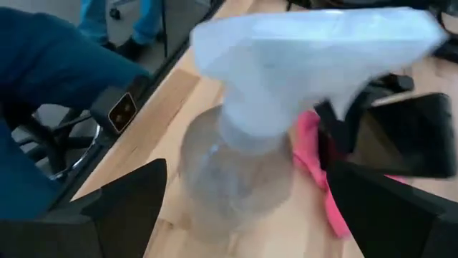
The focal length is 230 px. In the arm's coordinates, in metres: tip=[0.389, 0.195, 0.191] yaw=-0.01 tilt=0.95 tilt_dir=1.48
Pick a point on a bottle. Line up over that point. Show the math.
Bottle: pixel (291, 60)
Going straight down, the gripper lands at: (217, 236)
Error right in the image ≈ 0.011 m
Error up in the image ≈ 0.029 m
Image right, in the arm's axes = (cos(yaw), sin(yaw)) = (cos(-0.01), sin(-0.01)) = (1.000, -0.010)
Image up, in the arm's axes = (-sin(yaw), cos(yaw)) = (0.010, 1.000)
Move = error right * image right + error up * image up = 0.011 * (1.000, -0.010) + 0.029 * (0.010, 1.000) = (0.011, 0.029) m
Target = tip + move = (0.389, 0.195) + (0.011, 0.029) = (0.400, 0.224) m
Length of the move = sqrt(0.011^2 + 0.029^2) = 0.031 m
Lined up before moving (within 0.02 m)? 0.031 >= 0.02, so no
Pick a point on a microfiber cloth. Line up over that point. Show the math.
Microfiber cloth: pixel (305, 145)
Going straight down, the gripper lands at: (217, 236)
Error right in the image ≈ 0.121 m
Error up in the image ≈ 0.118 m
Image right, in the arm's axes = (cos(yaw), sin(yaw)) = (cos(-0.01), sin(-0.01)) = (1.000, -0.010)
Image up, in the arm's axes = (-sin(yaw), cos(yaw)) = (0.010, 1.000)
Move = error right * image right + error up * image up = 0.121 * (1.000, -0.010) + 0.118 * (0.010, 1.000) = (0.122, 0.117) m
Target = tip + move = (0.389, 0.195) + (0.122, 0.117) = (0.511, 0.312) m
Length of the move = sqrt(0.122^2 + 0.117^2) = 0.169 m
Lined up before moving (within 0.02 m)? 0.169 >= 0.02, so no
